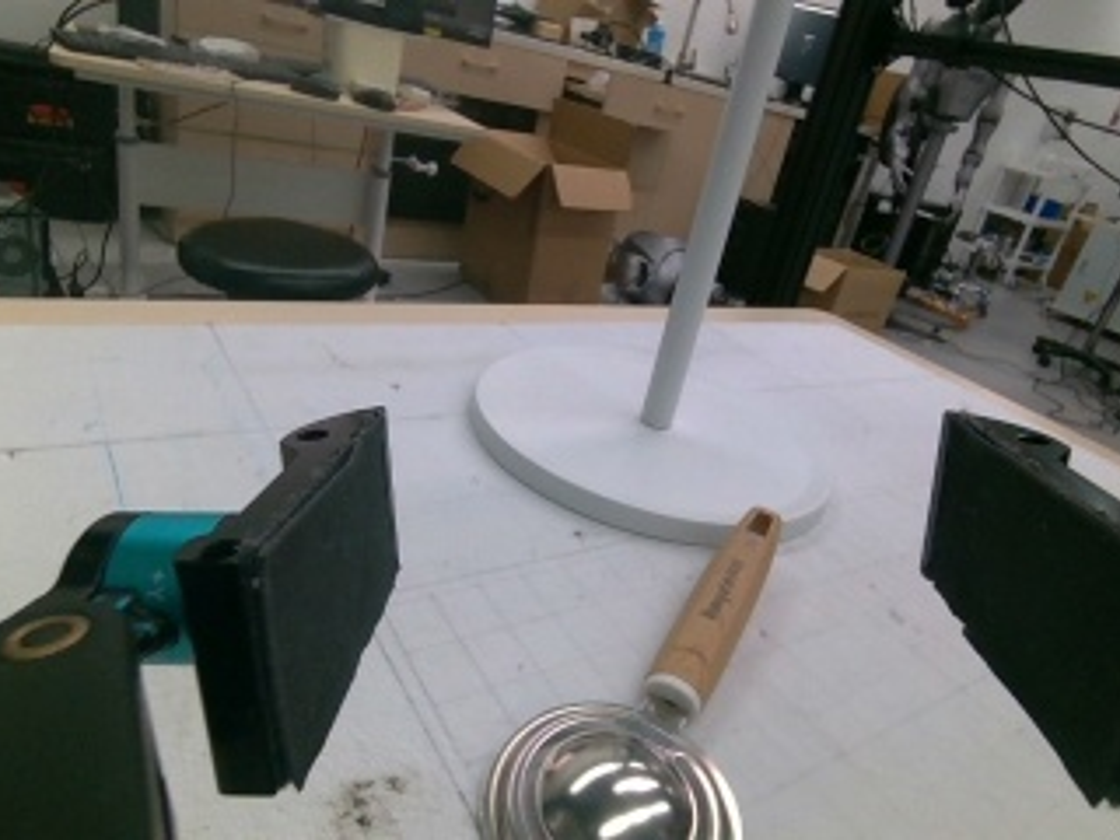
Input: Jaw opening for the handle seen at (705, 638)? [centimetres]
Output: 2.2 cm
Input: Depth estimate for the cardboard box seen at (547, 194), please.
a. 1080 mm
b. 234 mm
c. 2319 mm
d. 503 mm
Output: c.
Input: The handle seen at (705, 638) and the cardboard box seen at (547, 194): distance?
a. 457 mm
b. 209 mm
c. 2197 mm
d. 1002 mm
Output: c.
